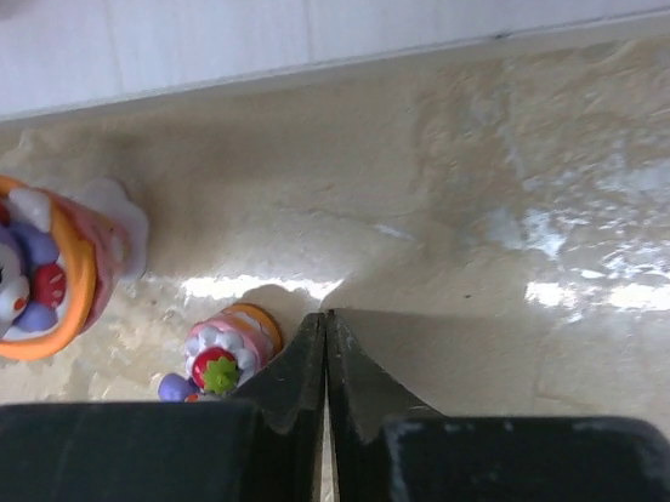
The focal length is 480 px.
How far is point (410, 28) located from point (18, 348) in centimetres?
13.3

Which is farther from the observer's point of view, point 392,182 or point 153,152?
point 153,152

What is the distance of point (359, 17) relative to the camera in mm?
69

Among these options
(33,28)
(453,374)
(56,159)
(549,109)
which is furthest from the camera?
(56,159)

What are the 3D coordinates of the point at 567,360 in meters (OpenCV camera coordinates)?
(0.066, 0.031, 0.134)

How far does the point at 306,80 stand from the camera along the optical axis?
79 millimetres

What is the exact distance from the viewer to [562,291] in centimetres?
13.0

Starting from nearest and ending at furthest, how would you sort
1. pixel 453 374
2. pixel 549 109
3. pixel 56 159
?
pixel 549 109
pixel 453 374
pixel 56 159

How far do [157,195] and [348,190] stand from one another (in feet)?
0.220

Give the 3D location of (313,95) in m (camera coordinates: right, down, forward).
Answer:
(-0.006, -0.045, 0.139)

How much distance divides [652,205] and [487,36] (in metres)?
0.083

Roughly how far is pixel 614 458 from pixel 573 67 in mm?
113

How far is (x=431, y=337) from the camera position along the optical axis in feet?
0.471

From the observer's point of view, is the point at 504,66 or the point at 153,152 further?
the point at 153,152

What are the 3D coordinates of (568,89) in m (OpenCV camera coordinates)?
(0.058, -0.040, 0.120)

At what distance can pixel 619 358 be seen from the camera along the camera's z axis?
12.9cm

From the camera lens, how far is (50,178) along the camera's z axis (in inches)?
6.81

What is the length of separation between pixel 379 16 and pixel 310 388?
0.062 meters

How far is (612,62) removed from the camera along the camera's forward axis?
0.116 meters

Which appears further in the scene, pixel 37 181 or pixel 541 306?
pixel 37 181

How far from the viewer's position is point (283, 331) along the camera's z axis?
15.8 centimetres

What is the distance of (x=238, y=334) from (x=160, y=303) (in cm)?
4.6

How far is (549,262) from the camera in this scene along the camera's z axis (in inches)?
5.11
